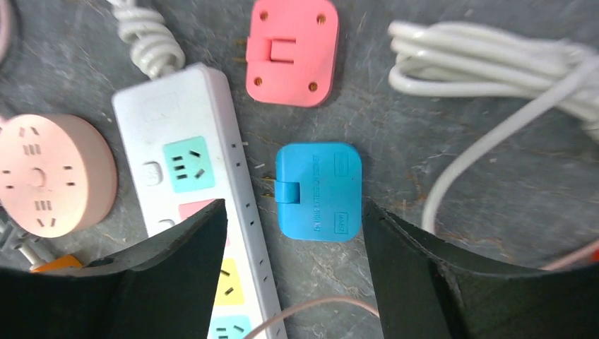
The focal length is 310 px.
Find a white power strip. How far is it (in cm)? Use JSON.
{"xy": [173, 111], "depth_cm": 20.0}
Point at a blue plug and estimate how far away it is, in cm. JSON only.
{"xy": [318, 167], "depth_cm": 19.5}
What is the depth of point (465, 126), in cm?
18.6
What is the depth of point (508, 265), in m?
0.077
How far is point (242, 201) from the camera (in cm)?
20.4
